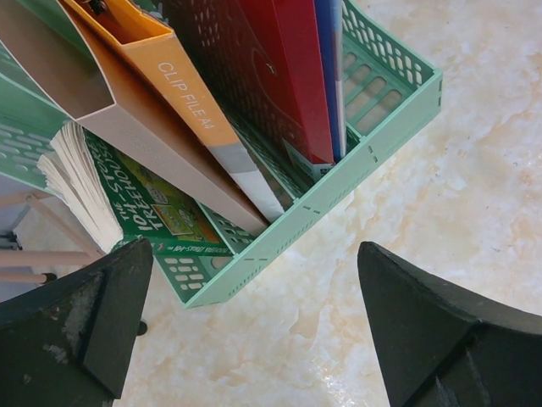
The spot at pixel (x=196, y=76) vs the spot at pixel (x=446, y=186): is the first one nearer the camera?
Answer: yes
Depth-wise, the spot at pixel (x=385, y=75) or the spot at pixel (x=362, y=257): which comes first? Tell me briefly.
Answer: The spot at pixel (x=362, y=257) is closer.
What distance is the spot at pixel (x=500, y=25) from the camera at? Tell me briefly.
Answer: 14.8 inches or so.
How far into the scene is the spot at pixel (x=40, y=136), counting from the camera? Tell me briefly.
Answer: Its depth is about 15.2 inches.
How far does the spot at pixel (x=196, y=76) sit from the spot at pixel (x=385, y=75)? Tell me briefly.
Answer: Just about 12.3 inches.
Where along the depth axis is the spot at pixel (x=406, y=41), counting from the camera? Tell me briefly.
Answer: Estimated at 16.2 inches.
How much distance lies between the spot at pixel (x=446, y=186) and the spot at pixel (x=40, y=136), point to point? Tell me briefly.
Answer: Roughly 17.0 inches.
